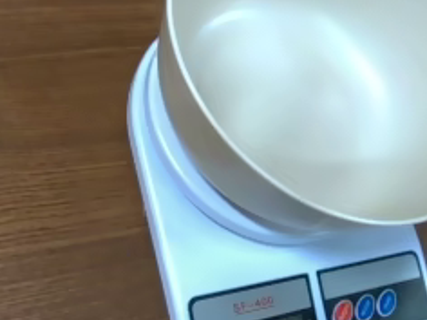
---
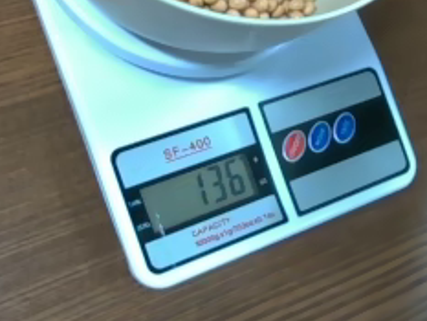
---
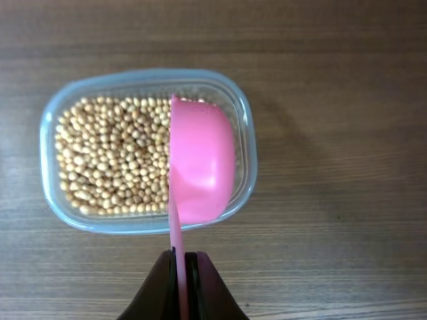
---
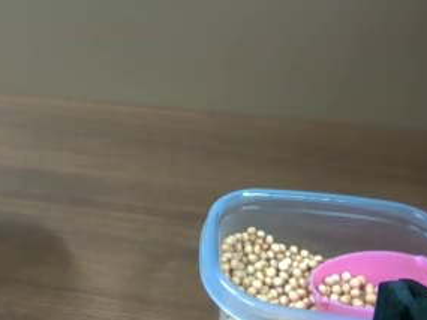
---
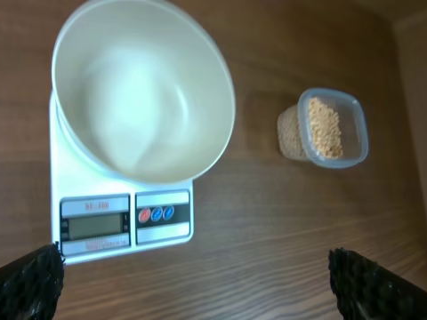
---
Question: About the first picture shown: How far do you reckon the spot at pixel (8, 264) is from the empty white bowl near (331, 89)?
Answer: They're about 19.5 cm apart.

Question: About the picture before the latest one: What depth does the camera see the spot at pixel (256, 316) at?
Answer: 25.3 cm, roughly.

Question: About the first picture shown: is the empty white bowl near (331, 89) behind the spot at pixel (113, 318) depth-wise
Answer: yes

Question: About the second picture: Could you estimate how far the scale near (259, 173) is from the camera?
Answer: Approximately 27.1 cm.

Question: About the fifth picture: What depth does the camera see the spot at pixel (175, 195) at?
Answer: Roughly 33.1 cm from the viewpoint.

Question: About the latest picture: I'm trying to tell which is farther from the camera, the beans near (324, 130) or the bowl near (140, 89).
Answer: the beans

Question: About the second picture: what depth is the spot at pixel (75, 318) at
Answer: It's about 25.2 cm away.

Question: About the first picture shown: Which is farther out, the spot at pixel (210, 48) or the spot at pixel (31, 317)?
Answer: The spot at pixel (210, 48) is more distant.

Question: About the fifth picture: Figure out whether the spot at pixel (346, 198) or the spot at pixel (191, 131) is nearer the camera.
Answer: The nearer one is the spot at pixel (191, 131).

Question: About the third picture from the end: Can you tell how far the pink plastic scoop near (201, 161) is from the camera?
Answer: That's 13.7 cm.

